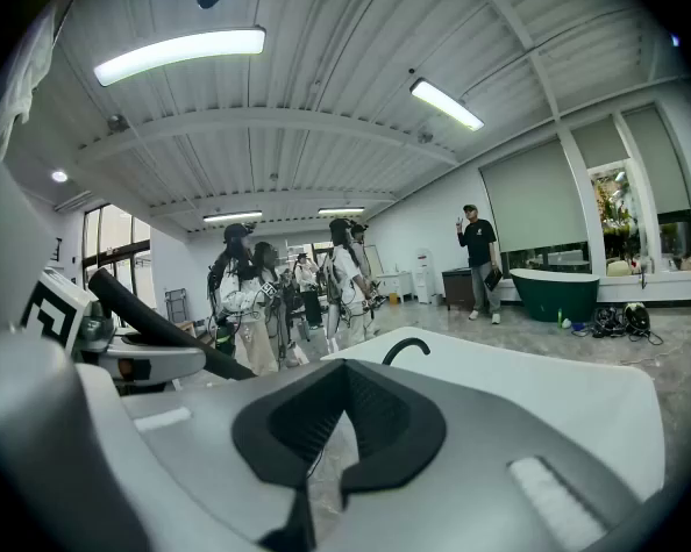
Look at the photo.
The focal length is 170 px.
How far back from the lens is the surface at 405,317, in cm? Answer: 310.1 centimeters
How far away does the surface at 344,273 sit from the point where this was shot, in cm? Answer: 161.6 centimeters
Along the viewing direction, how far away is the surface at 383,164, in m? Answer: 2.767 meters
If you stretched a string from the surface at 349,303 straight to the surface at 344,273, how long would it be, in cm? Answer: 28.1 centimeters
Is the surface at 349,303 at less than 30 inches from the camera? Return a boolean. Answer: false
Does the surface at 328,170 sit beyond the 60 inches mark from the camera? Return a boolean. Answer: true
